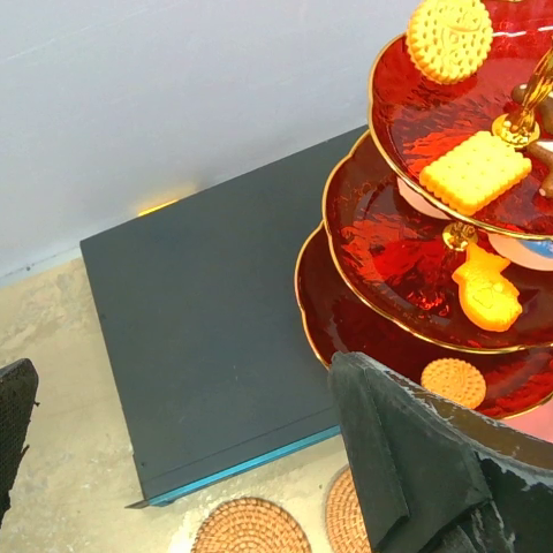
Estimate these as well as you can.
If the camera turned toward the round cookie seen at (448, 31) and badly overshot, from which edge of the view would the round cookie leave, right or left?
left
On which side of the round cookie, left or right as the camera sees it, should a brace go so it doesn't tip when the gripper pulls it sideways?
left
If a horizontal line sweeps up the photo from its bottom edge, which would it touch first, the round cookie or the orange pastry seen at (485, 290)?
the orange pastry
